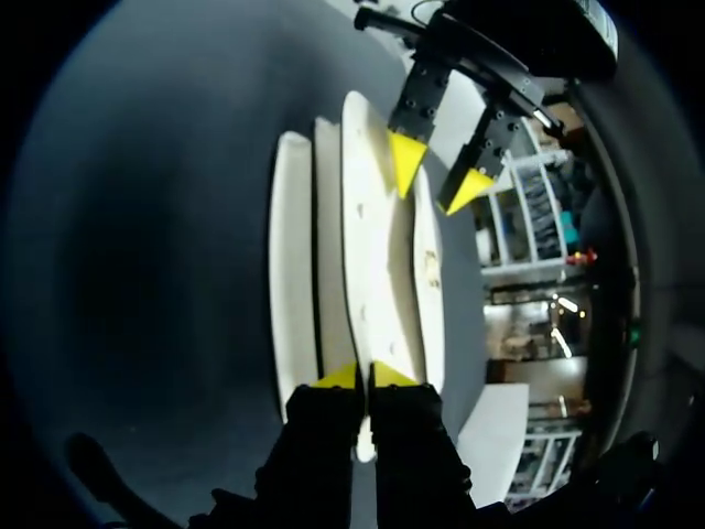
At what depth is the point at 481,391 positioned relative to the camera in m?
0.548

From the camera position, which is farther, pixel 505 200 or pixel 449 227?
pixel 505 200

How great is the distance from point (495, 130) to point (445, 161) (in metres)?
0.391

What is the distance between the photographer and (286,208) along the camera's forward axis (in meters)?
0.133

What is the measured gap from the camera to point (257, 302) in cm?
11.8

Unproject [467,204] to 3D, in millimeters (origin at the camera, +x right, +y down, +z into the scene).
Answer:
(293, -195, 593)

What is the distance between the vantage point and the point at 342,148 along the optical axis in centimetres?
9.8

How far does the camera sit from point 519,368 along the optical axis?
315.6 cm

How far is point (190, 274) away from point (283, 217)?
6.4cm

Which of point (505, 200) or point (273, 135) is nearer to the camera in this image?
point (273, 135)

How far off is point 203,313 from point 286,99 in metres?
0.167

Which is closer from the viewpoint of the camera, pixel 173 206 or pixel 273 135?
pixel 173 206

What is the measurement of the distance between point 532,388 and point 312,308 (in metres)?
4.467

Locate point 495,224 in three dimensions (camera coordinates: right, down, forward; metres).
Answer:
(1.470, -0.552, 2.282)

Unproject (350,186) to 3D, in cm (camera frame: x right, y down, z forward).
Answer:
(-0.6, -3.9, 9.9)

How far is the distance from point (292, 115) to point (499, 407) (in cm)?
67.0

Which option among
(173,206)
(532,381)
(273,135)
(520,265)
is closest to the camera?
(173,206)

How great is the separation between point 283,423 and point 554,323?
13.752ft

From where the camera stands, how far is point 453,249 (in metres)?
0.409

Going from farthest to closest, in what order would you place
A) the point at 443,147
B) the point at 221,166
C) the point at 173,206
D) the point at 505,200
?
the point at 505,200, the point at 443,147, the point at 221,166, the point at 173,206

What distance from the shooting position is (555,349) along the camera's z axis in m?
2.710

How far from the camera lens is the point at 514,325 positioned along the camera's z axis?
327.2 centimetres

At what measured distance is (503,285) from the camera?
100.72 inches
